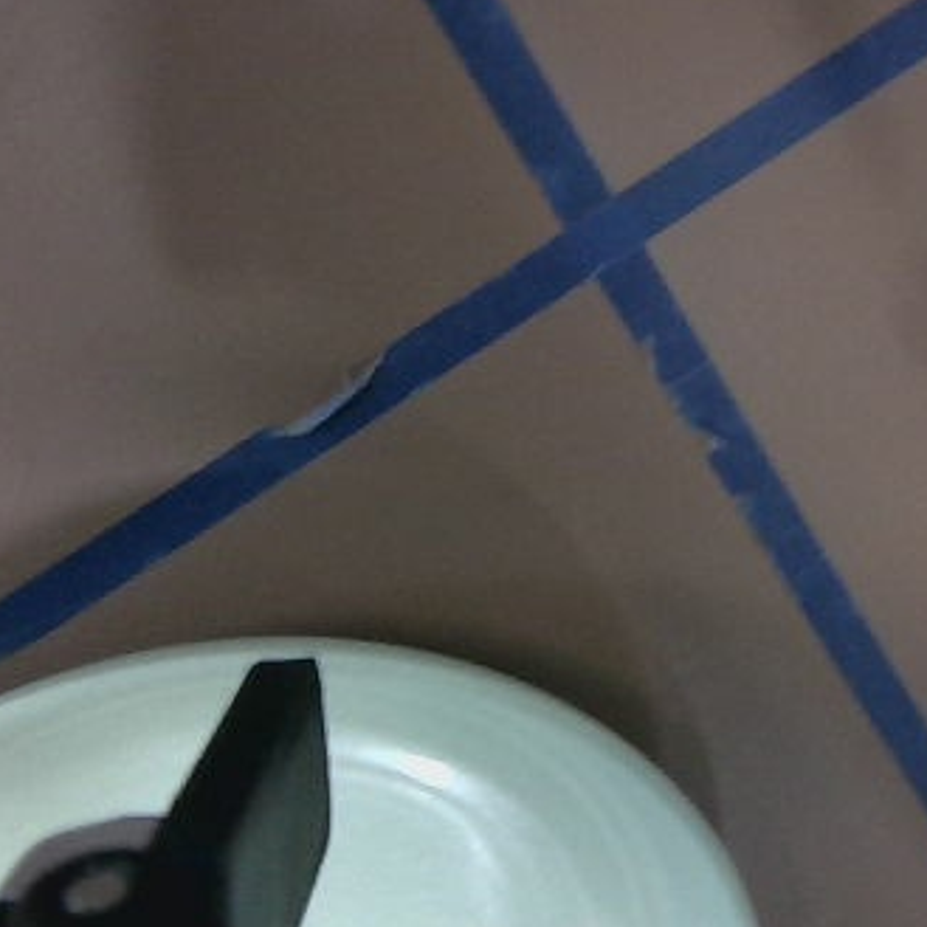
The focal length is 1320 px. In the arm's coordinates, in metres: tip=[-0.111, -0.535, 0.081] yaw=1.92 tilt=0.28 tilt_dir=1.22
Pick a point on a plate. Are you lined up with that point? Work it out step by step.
Plate: at (522, 891)
Going straight down, the gripper lands at: (597, 423)
Error right in the picture ≈ -0.018 m
Error up in the picture ≈ -0.094 m
Picture right, in the arm's axes = (cos(yaw), sin(yaw)) = (cos(1.92), sin(1.92)) = (-0.342, 0.940)
Picture up, in the arm's axes = (-sin(yaw), cos(yaw)) = (-0.940, -0.342)
Move = error right × picture right + error up × picture up = -0.018 × (-0.342, 0.940) + (-0.094) × (-0.940, -0.342) = (0.095, 0.015) m
Goal = tip + move = (-0.111, -0.535) + (0.095, 0.015) = (-0.016, -0.520) m
Distance to move = √(0.095² + 0.015²) = 0.096 m
Lined up (within 0.02 m)? 0.096 ≥ 0.02, so no
